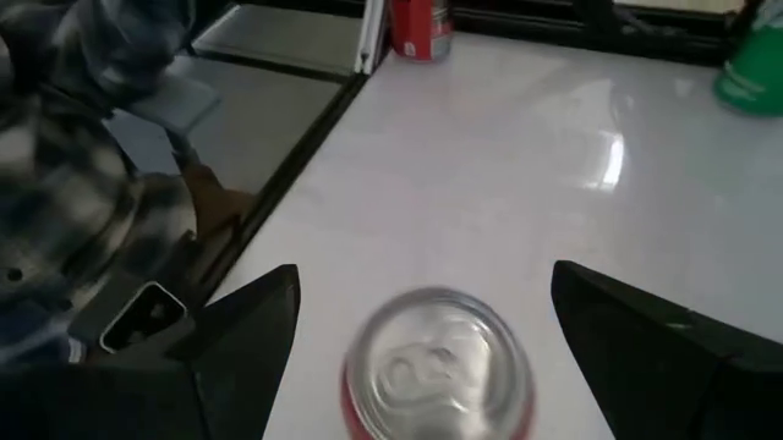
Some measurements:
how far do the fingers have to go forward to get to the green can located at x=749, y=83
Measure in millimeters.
254
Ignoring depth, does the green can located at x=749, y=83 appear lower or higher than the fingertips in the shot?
higher
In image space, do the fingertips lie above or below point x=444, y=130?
below
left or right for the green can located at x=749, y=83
right
